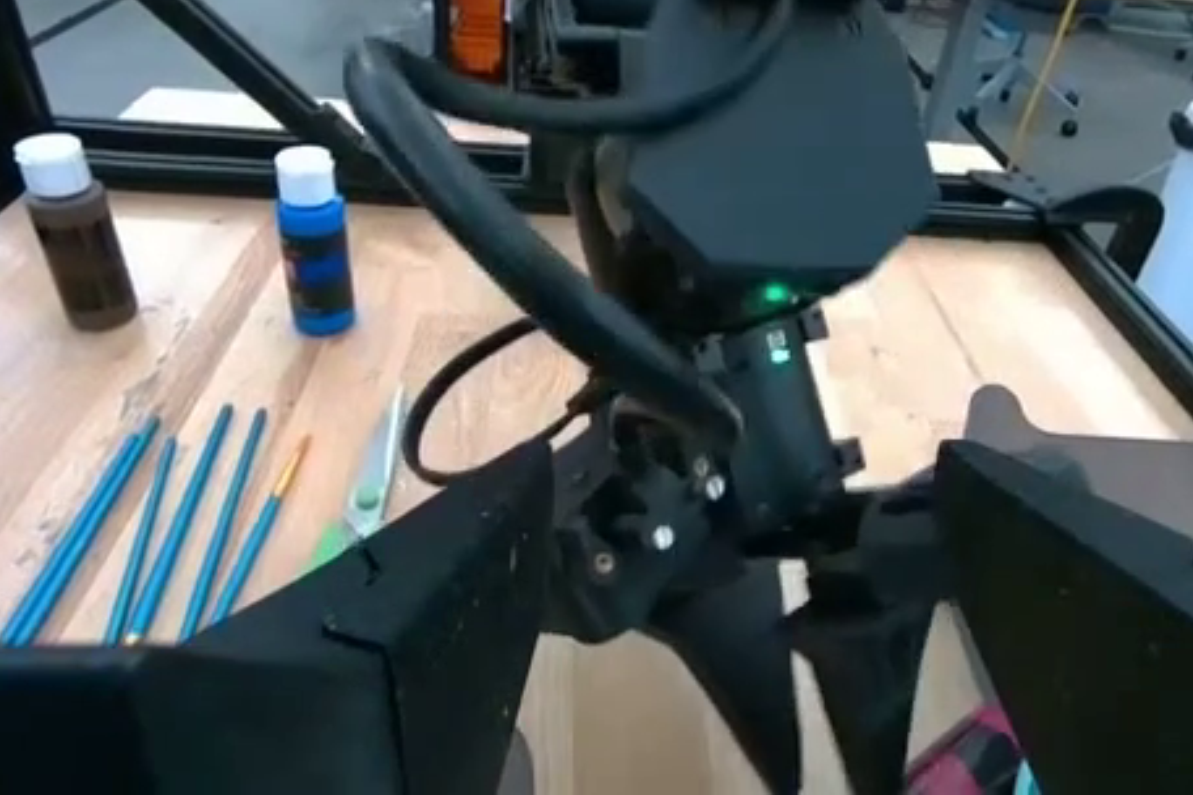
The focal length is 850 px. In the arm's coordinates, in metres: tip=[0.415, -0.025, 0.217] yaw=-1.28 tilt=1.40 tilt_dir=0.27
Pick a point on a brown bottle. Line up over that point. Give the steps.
Brown bottle: pixel (74, 228)
Where the gripper would land: below the picture
Error right in the picture ~ -0.290 m
Error up in the picture ~ 0.294 m
Picture right, in the arm's axes = (cos(yaw), sin(yaw)) = (cos(-1.28), sin(-1.28)) = (0.287, -0.958)
Picture up, in the arm's axes = (-sin(yaw), cos(yaw)) = (0.958, 0.287)
Move = error right * picture right + error up * picture up = -0.290 * (0.287, -0.958) + 0.294 * (0.958, 0.287) = (0.198, 0.362) m
Goal = tip + move = (0.415, -0.025) + (0.198, 0.362) = (0.613, 0.337) m
Length of the move = sqrt(0.198**2 + 0.362**2) = 0.413 m
Lined up before moving (within 0.02 m)? 0.413 >= 0.02, so no
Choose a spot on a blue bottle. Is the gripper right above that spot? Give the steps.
Blue bottle: pixel (310, 239)
Where the gripper would land: below the picture
Error right in the picture ~ -0.179 m
Error up in the picture ~ 0.305 m
Picture right, in the arm's axes = (cos(yaw), sin(yaw)) = (cos(-1.28), sin(-1.28)) = (0.287, -0.958)
Picture up, in the arm's axes = (-sin(yaw), cos(yaw)) = (0.958, 0.287)
Move = error right * picture right + error up * picture up = -0.179 * (0.287, -0.958) + 0.305 * (0.958, 0.287) = (0.241, 0.259) m
Goal = tip + move = (0.415, -0.025) + (0.241, 0.259) = (0.656, 0.234) m
Length of the move = sqrt(0.241**2 + 0.259**2) = 0.354 m
Lined up (within 0.02 m)? 0.354 >= 0.02, so no
